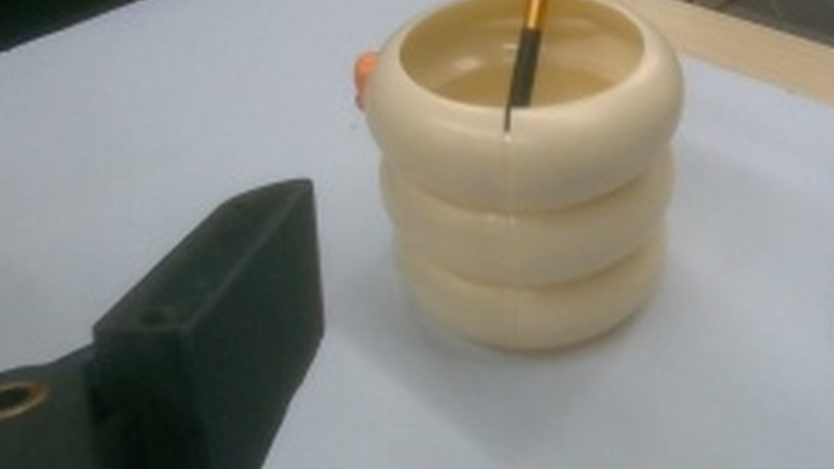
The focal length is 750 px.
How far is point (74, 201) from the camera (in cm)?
33.8
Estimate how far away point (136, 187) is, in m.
0.346
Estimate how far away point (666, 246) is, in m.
0.282
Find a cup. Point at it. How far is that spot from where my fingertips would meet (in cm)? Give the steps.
Where the fingertips would meet: pixel (571, 216), depth ~ 11.2 cm
Cup: pixel (525, 208), depth ~ 22.0 cm
Ahead = object depth - fingertip depth = 22.0 - 11.2 = 10.8 cm
Right of the fingertips ~ -0.5 cm
Down from the fingertips ~ 0.4 cm
Distance = sqrt(ahead**2 + right**2 + down**2) = sqrt(10.8**2 + (-0.5)**2 + 0.4**2) = 10.8 cm
